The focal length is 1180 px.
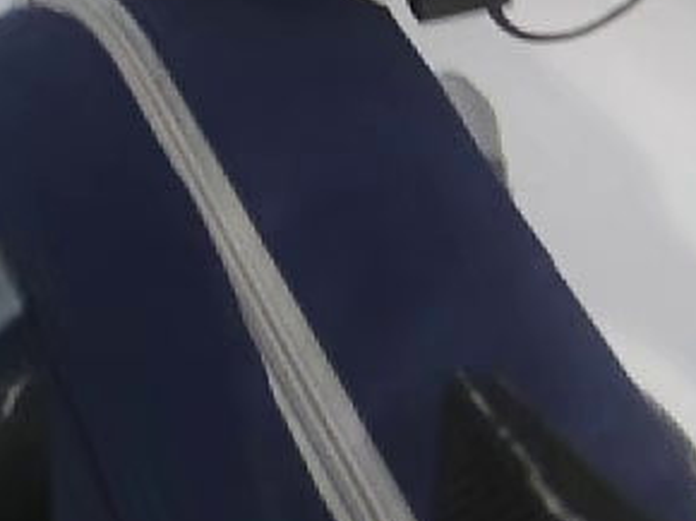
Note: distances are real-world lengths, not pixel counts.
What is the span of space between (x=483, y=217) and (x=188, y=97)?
0.064 metres

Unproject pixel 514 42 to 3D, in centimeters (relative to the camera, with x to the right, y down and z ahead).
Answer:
(7.6, -10.1, 54.8)

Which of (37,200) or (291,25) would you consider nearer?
(37,200)

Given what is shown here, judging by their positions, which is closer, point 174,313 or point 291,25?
point 174,313

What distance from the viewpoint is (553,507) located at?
0.095 metres

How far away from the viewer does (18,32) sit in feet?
0.761

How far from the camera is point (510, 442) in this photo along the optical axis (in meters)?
0.105

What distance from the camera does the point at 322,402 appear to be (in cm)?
20.9

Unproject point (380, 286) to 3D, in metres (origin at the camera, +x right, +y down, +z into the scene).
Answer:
(0.006, 0.005, 0.224)

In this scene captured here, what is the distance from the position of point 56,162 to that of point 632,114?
392mm

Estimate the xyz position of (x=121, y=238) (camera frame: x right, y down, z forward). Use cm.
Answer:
(-4.1, -0.4, 21.0)

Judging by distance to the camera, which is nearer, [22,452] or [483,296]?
[22,452]

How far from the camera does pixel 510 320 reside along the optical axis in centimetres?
23.3

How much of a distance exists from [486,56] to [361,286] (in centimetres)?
33.5

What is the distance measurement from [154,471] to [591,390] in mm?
87

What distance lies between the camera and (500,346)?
22.9 centimetres

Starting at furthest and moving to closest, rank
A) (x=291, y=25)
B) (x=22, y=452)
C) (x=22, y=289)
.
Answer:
(x=291, y=25) → (x=22, y=289) → (x=22, y=452)

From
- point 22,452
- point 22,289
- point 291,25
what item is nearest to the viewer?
point 22,452

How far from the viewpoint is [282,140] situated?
0.231 m

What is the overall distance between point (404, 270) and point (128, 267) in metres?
0.053

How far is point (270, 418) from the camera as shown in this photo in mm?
207

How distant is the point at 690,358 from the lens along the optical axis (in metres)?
0.509
